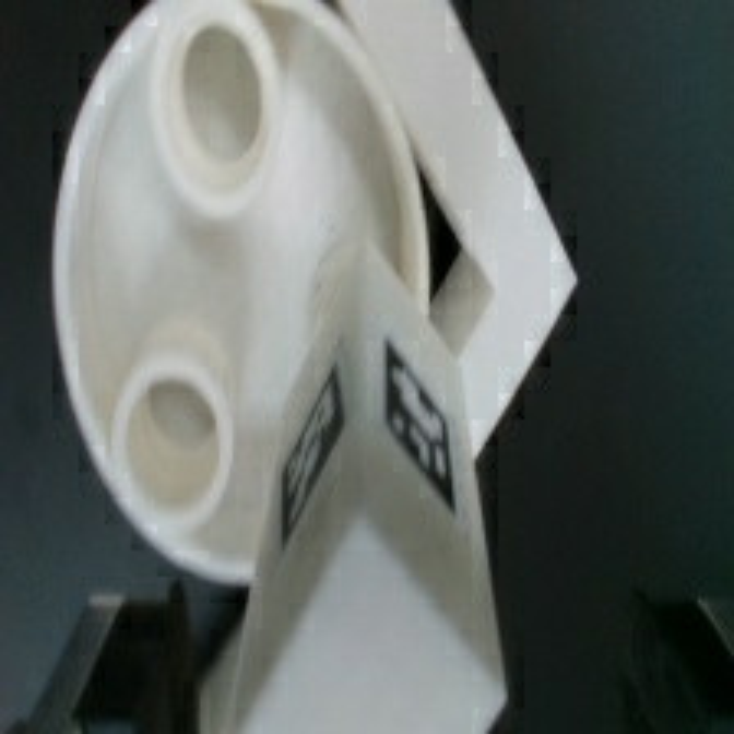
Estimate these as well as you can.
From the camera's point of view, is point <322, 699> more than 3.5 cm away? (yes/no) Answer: yes
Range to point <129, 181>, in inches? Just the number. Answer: 6.0
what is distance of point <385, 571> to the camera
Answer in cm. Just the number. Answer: 8.4
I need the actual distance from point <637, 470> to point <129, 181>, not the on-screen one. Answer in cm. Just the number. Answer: 20.7
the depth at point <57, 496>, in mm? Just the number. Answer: 175
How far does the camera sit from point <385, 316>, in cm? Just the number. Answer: 12.4
